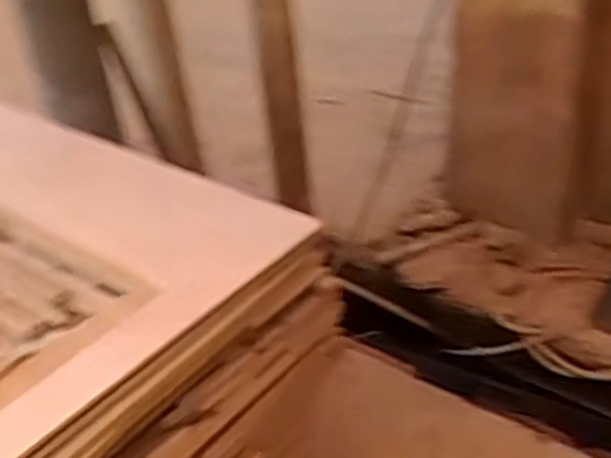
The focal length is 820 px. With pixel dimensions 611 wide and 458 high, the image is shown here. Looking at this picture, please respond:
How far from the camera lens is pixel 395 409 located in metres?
1.935

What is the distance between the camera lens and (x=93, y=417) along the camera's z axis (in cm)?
110.2

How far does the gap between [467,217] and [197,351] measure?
140.1cm

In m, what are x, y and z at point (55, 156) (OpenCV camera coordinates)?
(-0.454, -0.131, 1.491)

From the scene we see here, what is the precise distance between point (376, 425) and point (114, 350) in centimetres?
88.0

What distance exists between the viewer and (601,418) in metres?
2.092

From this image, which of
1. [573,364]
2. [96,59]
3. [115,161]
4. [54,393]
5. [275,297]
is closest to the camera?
[54,393]

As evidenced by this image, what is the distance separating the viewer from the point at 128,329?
1.190 meters

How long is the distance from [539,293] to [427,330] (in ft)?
1.054

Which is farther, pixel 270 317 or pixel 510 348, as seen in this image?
pixel 510 348

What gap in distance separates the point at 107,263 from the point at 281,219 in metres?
0.293

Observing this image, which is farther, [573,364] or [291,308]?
[573,364]

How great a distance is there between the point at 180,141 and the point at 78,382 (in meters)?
0.957

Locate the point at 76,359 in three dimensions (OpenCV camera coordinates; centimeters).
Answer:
(-32.7, 18.7, 115.0)

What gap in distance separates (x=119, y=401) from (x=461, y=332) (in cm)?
137.1

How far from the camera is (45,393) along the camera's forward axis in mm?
1126

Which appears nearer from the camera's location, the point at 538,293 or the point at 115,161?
the point at 115,161

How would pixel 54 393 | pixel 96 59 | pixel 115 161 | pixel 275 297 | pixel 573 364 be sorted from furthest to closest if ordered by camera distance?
pixel 573 364, pixel 96 59, pixel 115 161, pixel 275 297, pixel 54 393

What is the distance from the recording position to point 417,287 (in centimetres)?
241.4

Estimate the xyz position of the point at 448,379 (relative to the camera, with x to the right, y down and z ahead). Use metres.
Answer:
(0.385, 0.409, 2.230)

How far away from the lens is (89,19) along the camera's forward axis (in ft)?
5.557

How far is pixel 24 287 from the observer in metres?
1.309

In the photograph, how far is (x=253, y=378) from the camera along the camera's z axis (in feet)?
4.298
